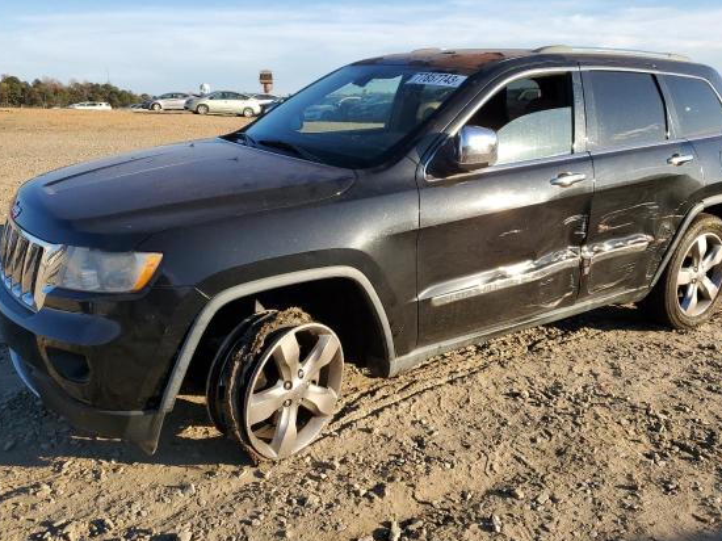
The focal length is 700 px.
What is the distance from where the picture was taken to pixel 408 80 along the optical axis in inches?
157

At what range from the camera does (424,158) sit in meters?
3.36

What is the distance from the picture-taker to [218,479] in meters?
3.04

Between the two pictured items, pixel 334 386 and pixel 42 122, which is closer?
pixel 334 386

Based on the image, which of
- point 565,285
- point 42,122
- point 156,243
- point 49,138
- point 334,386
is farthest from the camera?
point 42,122

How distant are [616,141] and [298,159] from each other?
6.43ft

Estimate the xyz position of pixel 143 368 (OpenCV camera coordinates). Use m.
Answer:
(-0.84, 0.38, 2.73)

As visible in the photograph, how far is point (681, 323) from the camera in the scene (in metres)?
4.81

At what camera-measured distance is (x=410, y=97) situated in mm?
3858

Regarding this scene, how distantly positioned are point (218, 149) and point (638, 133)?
2.55 meters

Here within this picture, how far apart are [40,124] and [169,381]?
83.2 feet

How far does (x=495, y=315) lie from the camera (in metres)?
3.67

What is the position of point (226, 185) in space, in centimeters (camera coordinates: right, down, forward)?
(-59, -37, 308)

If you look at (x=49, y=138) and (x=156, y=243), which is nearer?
(x=156, y=243)

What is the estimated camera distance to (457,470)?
3.12 m

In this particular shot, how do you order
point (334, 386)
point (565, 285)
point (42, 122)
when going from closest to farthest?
point (334, 386) < point (565, 285) < point (42, 122)

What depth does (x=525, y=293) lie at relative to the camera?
374 cm

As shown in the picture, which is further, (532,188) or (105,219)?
(532,188)

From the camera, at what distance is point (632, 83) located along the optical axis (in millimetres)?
4329

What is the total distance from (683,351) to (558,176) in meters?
1.64

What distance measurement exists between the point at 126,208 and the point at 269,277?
0.64m

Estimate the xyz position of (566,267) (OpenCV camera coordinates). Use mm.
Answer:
(1149, -18, 3881)

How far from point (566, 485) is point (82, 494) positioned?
205cm
